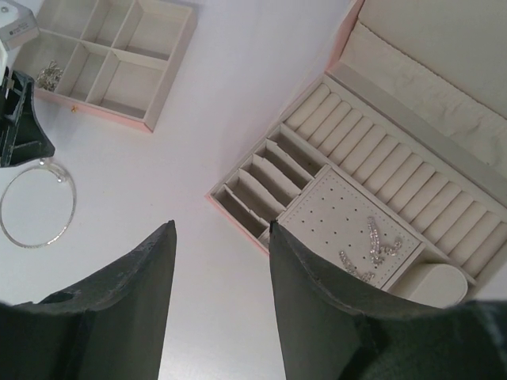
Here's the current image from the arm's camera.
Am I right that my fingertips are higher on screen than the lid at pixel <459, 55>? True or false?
False.
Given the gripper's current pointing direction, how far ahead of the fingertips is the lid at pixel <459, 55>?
For the fingertips to be even with the lid at pixel <459, 55>, the arm must advance 150 mm.
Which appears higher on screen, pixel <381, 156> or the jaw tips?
In the image, pixel <381, 156> appears higher than the jaw tips.
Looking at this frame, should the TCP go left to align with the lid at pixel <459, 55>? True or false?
False
